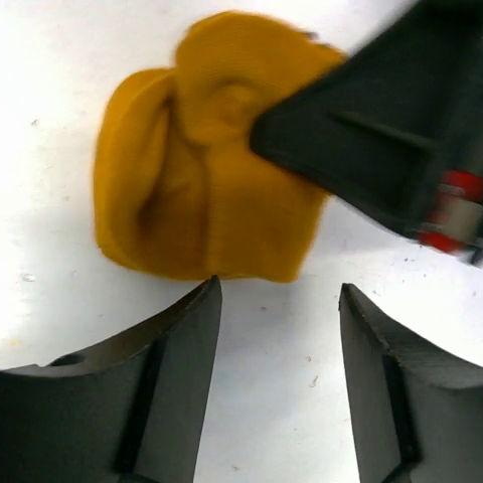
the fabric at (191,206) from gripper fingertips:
5 cm
